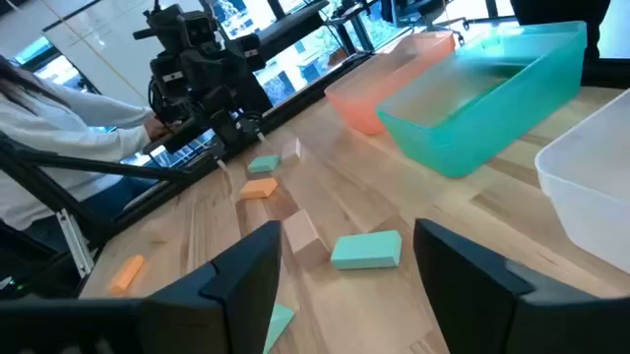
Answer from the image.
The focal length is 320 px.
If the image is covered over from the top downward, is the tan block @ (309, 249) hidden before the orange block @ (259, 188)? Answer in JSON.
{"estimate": "no"}
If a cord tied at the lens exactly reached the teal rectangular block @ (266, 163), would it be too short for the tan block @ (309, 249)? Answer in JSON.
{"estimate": "no"}
